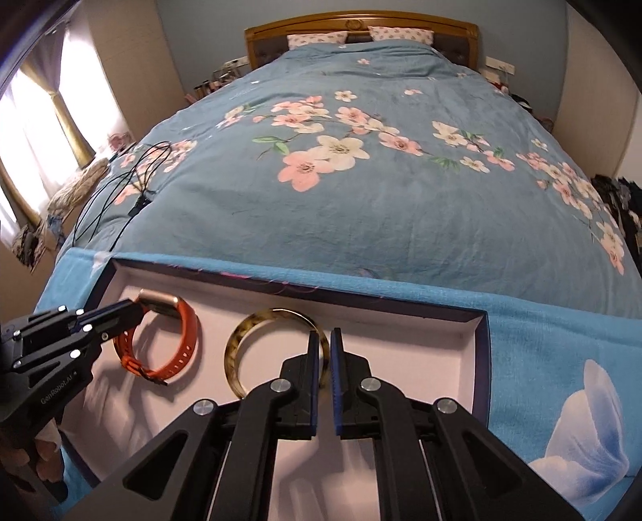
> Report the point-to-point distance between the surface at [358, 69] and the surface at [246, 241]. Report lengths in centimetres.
108.1 centimeters.
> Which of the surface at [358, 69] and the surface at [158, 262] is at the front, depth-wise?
The surface at [158, 262].
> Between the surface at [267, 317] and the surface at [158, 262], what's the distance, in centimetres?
9.7 centimeters.
